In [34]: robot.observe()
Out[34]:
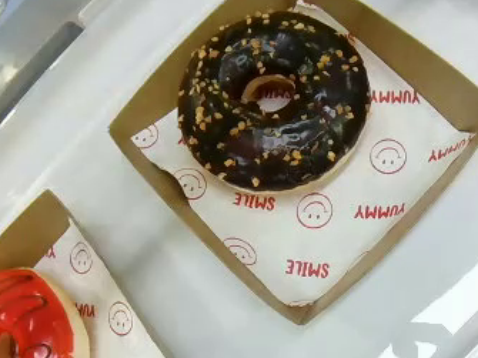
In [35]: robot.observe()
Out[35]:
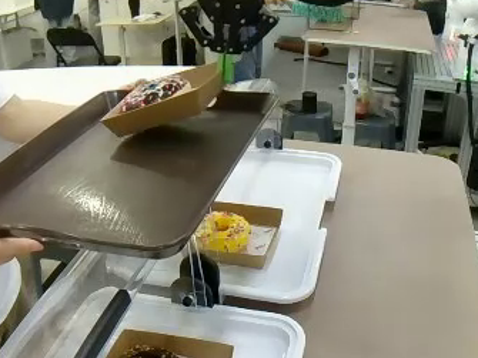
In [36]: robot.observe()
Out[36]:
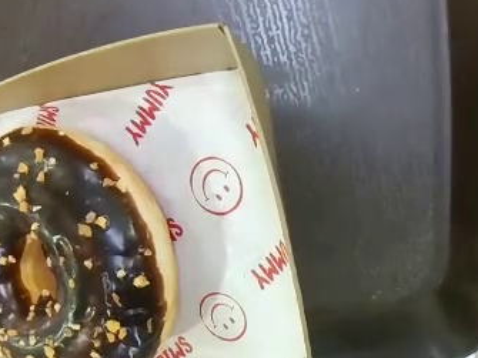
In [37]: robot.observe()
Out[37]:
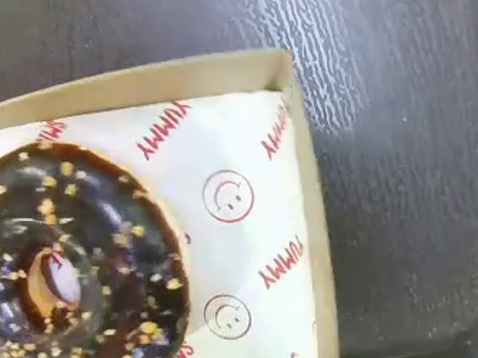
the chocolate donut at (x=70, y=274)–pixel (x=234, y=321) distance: 0.06 metres
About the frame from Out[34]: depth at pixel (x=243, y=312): 0.24 metres
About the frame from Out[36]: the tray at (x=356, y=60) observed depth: 0.22 metres
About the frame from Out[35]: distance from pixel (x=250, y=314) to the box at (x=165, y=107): 0.28 metres
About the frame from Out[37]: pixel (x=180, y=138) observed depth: 0.16 metres
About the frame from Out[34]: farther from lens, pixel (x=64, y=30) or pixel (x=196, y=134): Pixel (x=64, y=30)
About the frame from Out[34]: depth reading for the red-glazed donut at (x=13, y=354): 0.25 metres
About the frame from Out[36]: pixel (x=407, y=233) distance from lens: 0.23 metres
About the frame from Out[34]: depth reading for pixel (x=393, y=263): 0.23 metres
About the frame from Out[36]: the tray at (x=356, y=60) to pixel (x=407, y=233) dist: 0.08 metres
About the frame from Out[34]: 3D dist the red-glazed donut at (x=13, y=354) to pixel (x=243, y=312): 0.13 metres
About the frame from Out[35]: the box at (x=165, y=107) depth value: 0.63 metres
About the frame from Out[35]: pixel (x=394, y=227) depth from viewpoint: 0.85 metres
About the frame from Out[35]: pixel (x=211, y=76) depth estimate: 0.65 metres
